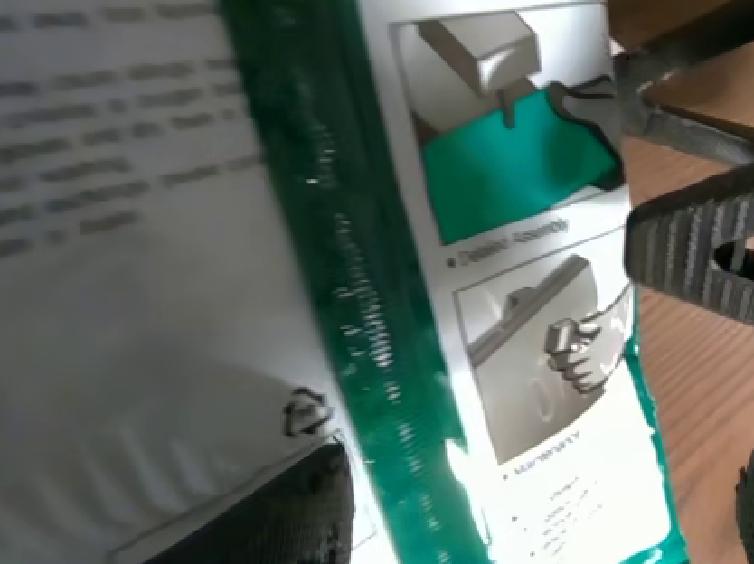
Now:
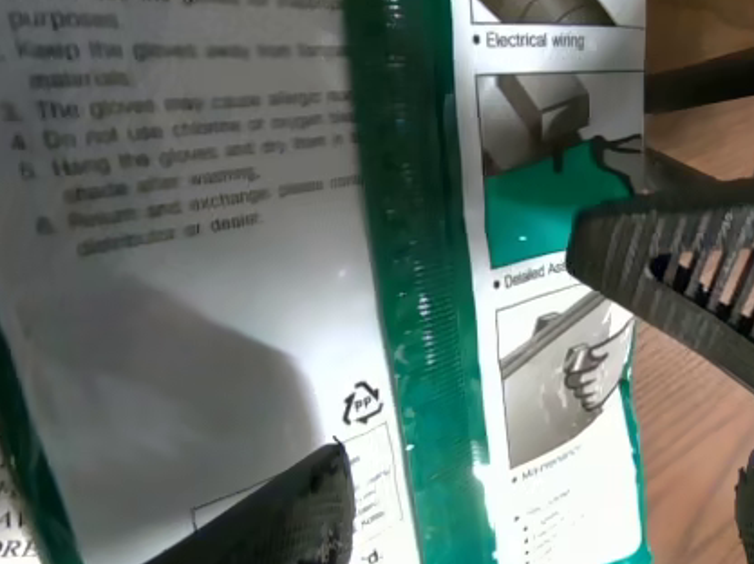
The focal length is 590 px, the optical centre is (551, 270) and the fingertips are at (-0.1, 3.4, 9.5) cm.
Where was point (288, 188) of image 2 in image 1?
[173, 177]
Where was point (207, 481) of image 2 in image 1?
[123, 519]
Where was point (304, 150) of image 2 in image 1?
[187, 131]
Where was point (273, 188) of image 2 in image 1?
[153, 179]
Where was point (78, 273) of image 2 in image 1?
out of view
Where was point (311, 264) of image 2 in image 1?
[217, 261]
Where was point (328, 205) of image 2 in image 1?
[227, 192]
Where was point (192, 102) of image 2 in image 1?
[26, 85]
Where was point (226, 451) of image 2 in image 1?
[144, 478]
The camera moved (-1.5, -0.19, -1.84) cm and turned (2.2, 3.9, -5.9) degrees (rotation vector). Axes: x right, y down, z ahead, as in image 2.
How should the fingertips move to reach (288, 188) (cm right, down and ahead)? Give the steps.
Same point in image 1: (173, 177)
Lens distortion: small
Corrected for the turn = (173, 177) rotated by (-2.2, -3.9, 5.9) degrees = (128, 154)
Disparity in x = 128 - 288 = -160 px
Pixels from centre = 128 - 551 = -423 px
Depth = (focal length * move right - pixels from centre * move ahead) / disparity = (590 * (-1.5) - (-423) * (-1.84)) / (-160) = (-885 - 778.32) / (-160) = -1663.32 / (-160) = 10.4 cm
Right of the camera = (x - centre x) * depth / focal length = (288 - 551) * 10.4 / 590 = -4.6 cm
Down from the camera = (y - centre y) * depth / focal length = (188 - 270) * 10.4 / 590 = -1.4 cm
Offset = (right, down, depth) - fingertips = (-4.6, -1.4, 10.4) - (-0.1, 3.4, 9.5) = (-4.5, -4.8, 0.9) cm
Between the fingers? no
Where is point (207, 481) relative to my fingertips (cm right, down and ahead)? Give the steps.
Same point in image 1: (123, 519)
Lens distortion: small
Corrected for the turn = (123, 519) rotated by (-2.2, -3.9, 5.9) degrees = (24, 510)
Disparity in x = 24 - 207 = -183 px
Pixels from centre = 24 - 551 = -527 px
Depth = (focal length * move right - pixels from centre * move ahead) / disparity = (590 * (-1.5) - (-527) * (-1.84)) / (-183) = (-885 - 969.68) / (-183) = -1854.68 / (-183) = 10.1 cm
Right of the camera = (x - centre x) * depth / focal length = (207 - 551) * 10.1 / 590 = -5.9 cm
Down from the camera = (y - centre y) * depth / focal length = (481 - 270) * 10.1 / 590 = 3.6 cm
Offset = (right, down, depth) - fingertips = (-5.9, 3.6, 10.1) - (-0.1, 3.4, 9.5) = (-5.8, 0.2, 0.6) cm
Between the fingers? no
